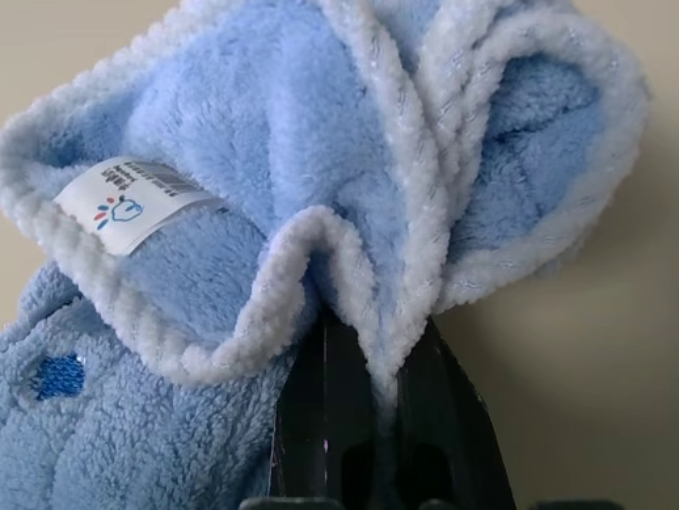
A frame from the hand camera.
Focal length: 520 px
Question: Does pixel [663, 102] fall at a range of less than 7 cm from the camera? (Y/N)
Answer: N

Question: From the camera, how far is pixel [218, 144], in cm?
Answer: 10.4 cm

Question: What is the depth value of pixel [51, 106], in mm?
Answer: 121 mm

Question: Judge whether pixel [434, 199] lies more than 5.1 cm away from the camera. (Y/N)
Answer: Y

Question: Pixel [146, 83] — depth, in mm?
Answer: 117 mm

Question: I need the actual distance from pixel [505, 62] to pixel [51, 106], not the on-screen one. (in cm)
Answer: 10.2 cm

